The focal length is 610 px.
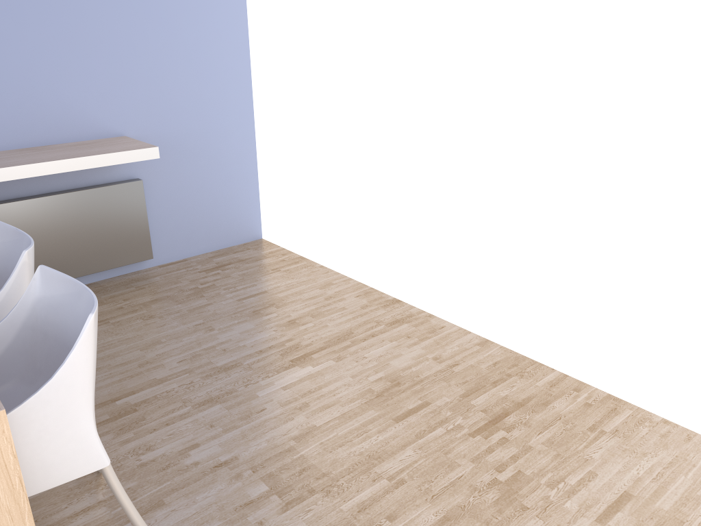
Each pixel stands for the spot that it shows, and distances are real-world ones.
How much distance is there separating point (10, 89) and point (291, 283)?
179cm

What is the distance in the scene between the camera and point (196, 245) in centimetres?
406

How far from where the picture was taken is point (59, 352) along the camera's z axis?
1.79m

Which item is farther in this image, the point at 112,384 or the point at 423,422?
the point at 112,384

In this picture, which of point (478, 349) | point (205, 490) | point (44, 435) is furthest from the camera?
point (478, 349)

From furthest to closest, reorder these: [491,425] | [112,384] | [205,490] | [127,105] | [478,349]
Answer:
1. [127,105]
2. [478,349]
3. [112,384]
4. [491,425]
5. [205,490]

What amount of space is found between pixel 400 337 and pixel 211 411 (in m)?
1.00

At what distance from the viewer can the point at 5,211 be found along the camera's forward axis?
3181mm

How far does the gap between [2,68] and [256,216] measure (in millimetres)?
1776

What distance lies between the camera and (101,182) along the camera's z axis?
3540mm

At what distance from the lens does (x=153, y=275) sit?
12.3 feet

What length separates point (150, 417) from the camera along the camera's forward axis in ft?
7.86

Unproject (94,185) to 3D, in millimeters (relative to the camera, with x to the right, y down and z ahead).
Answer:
(-1482, -450, 3518)

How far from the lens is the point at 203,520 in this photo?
1894 mm

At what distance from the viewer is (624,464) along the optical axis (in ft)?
6.94

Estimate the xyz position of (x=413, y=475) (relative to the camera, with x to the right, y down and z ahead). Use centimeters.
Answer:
(22, 73, 207)

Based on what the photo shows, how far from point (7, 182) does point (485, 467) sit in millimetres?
2786

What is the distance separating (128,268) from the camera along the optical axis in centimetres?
379

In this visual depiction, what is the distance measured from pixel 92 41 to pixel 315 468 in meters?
2.59

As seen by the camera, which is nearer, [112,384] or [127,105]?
[112,384]

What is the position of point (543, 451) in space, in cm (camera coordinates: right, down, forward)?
(69, 68, 218)

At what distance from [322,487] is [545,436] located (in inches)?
33.8

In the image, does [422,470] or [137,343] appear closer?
[422,470]
